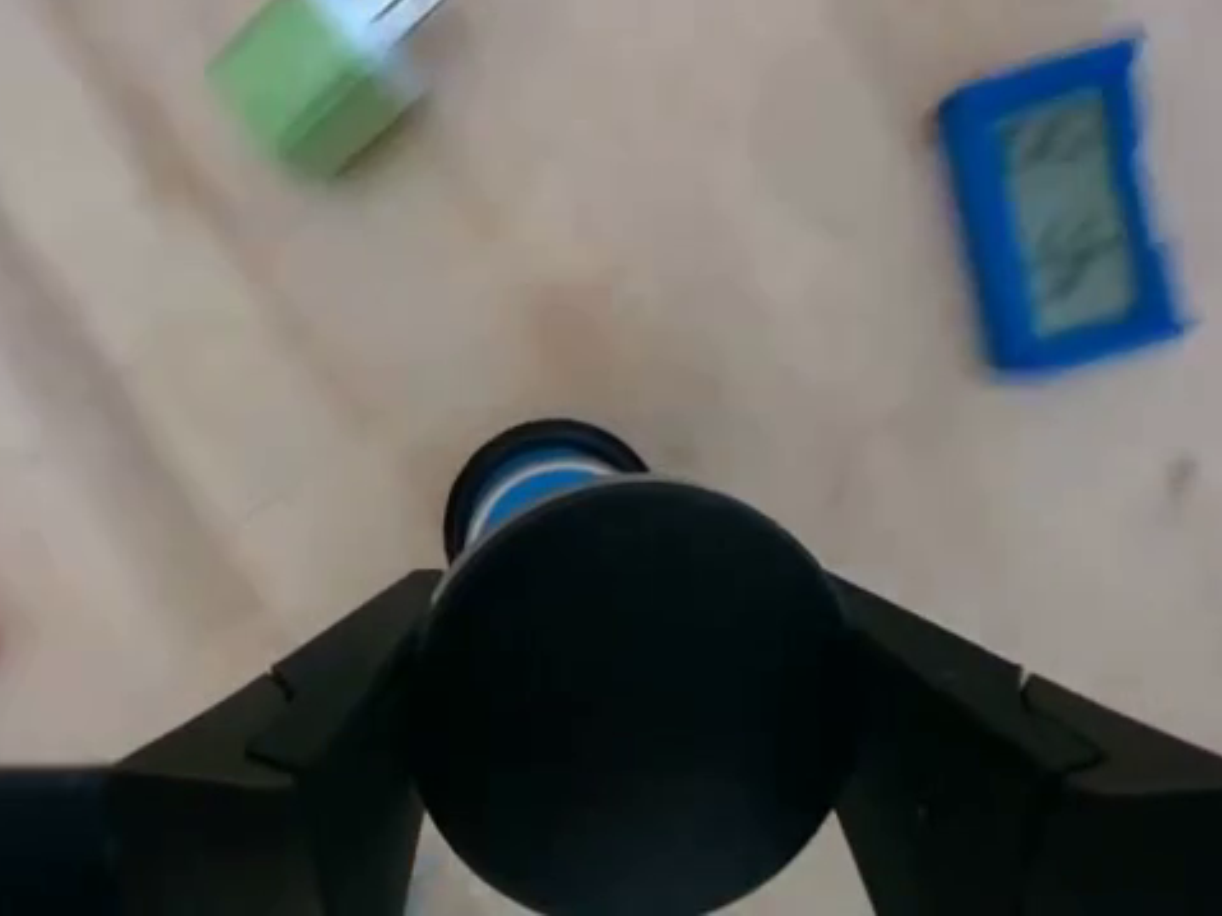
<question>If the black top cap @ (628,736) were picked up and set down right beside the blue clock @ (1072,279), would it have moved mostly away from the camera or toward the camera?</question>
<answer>Away from the camera.</answer>
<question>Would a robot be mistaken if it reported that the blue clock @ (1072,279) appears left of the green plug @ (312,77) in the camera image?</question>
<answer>Yes.</answer>
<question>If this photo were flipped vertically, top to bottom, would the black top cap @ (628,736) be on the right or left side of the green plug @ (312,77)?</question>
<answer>Right.</answer>
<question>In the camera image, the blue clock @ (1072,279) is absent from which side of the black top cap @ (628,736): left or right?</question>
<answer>Left.</answer>
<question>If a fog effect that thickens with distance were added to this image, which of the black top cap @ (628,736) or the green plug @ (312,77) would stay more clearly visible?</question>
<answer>The black top cap.</answer>
